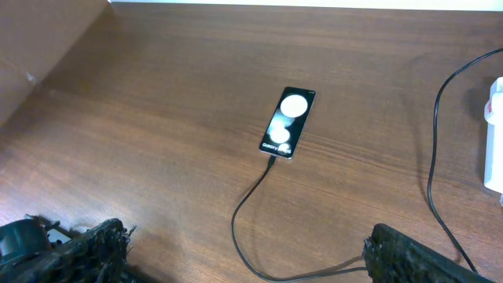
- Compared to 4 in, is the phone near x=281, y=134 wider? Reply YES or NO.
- NO
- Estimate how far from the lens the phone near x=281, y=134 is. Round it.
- Roughly 52 cm
